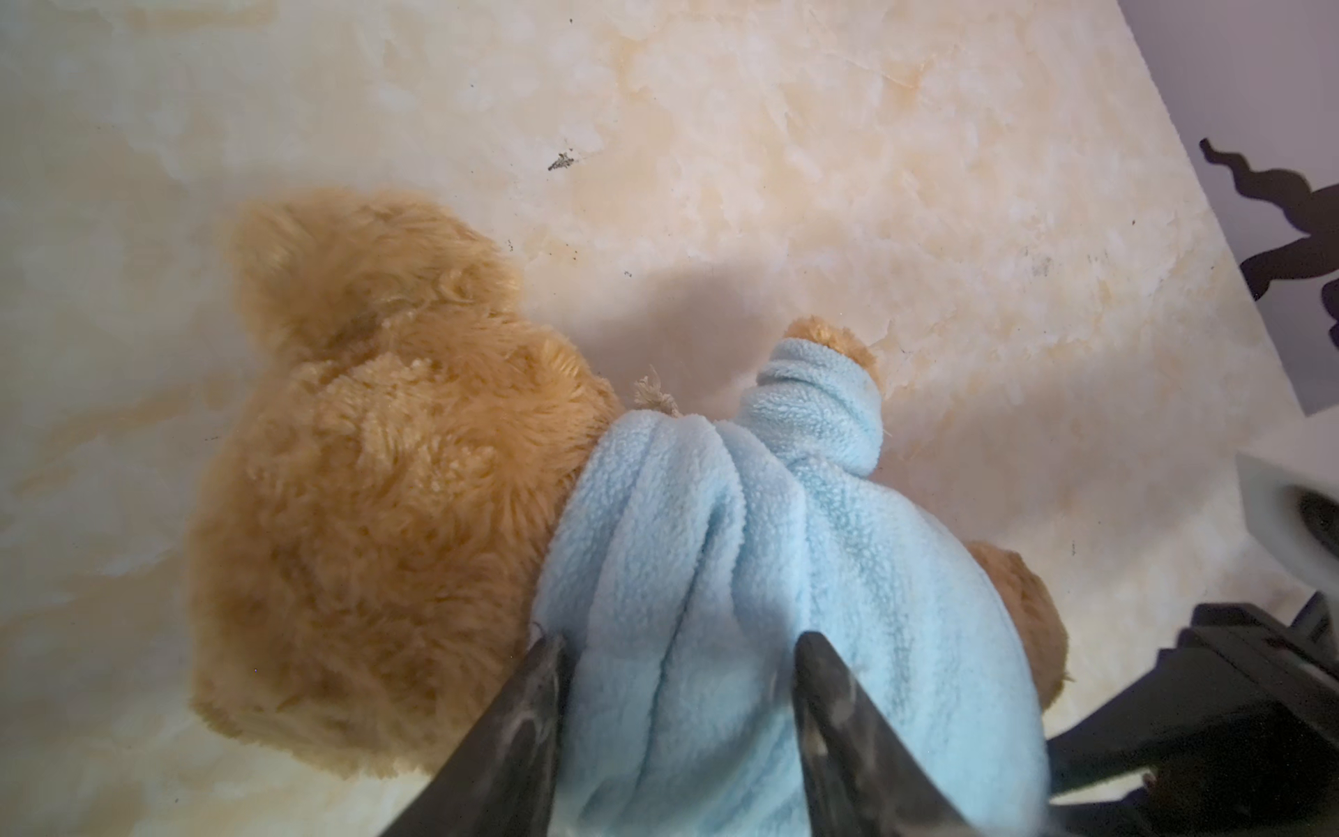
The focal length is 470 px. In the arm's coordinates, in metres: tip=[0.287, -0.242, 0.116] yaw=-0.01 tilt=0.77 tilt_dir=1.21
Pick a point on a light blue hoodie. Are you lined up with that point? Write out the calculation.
Light blue hoodie: pixel (732, 538)
Going straight down, the gripper lands at: (672, 668)
Error right in the picture ≈ 0.012 m
Error up in the picture ≈ 0.024 m
Picture right, in the arm's axes = (cos(yaw), sin(yaw)) = (cos(-0.01), sin(-0.01)) = (1.000, -0.010)
Picture up, in the arm's axes = (-sin(yaw), cos(yaw)) = (0.010, 1.000)
Move = error right × picture right + error up × picture up = 0.012 × (1.000, -0.010) + 0.024 × (0.010, 1.000) = (0.012, 0.024) m
Goal = tip + move = (0.287, -0.242) + (0.012, 0.024) = (0.299, -0.218) m
Length of the move = √(0.012² + 0.024²) = 0.027 m
Lined up (within 0.02 m)? 0.027 ≥ 0.02, so no
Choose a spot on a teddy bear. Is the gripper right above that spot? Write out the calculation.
Teddy bear: pixel (443, 503)
Going straight down, the gripper lands at: (672, 668)
Error right in the picture ≈ -0.046 m
Error up in the picture ≈ 0.031 m
Picture right, in the arm's axes = (cos(yaw), sin(yaw)) = (cos(-0.01), sin(-0.01)) = (1.000, -0.010)
Picture up, in the arm's axes = (-sin(yaw), cos(yaw)) = (0.010, 1.000)
Move = error right × picture right + error up × picture up = -0.046 × (1.000, -0.010) + 0.031 × (0.010, 1.000) = (-0.046, 0.031) m
Goal = tip + move = (0.287, -0.242) + (-0.046, 0.031) = (0.241, -0.211) m
Length of the move = √((-0.046)² + 0.031²) = 0.055 m
Lined up (within 0.02 m)? 0.055 ≥ 0.02, so no
